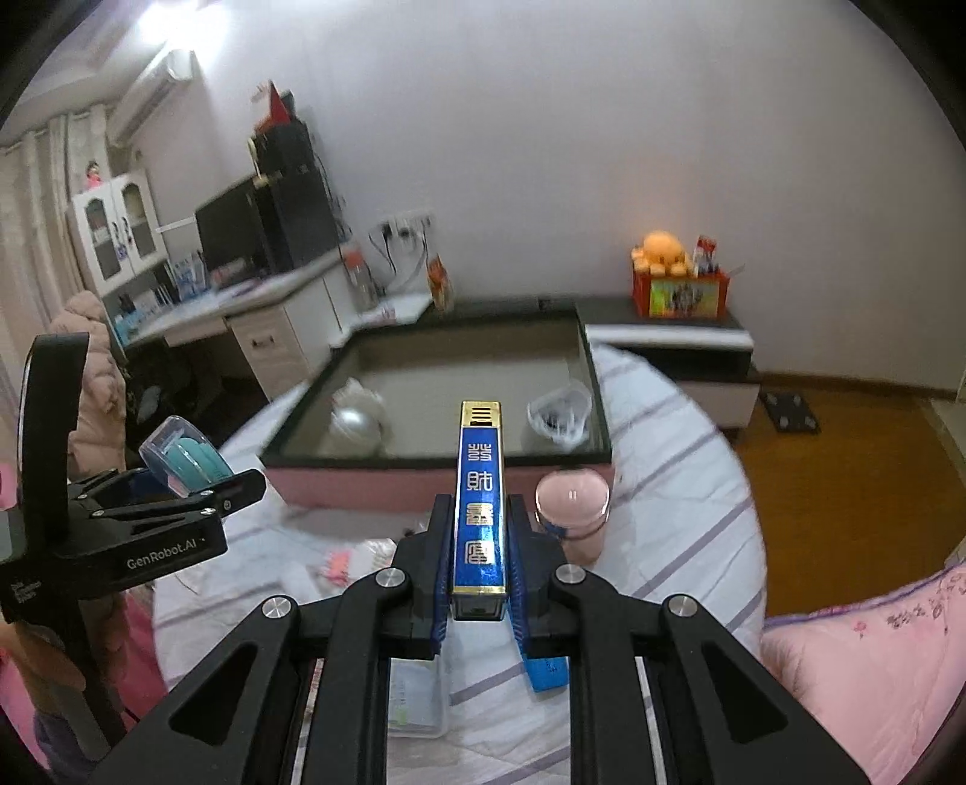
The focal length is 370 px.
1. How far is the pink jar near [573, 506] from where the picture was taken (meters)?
approximately 0.206m
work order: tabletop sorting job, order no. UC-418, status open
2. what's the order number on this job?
UC-418
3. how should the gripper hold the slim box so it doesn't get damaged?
squeeze gently on its sides
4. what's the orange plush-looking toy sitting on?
a red and yellow box
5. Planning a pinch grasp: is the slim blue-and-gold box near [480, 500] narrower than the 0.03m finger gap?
yep
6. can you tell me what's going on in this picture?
a gripper holds up a slim box over a table with a striped cloth and a tray, while a second gripper on the left holds a clear container, in a room with a desk and cabinets.
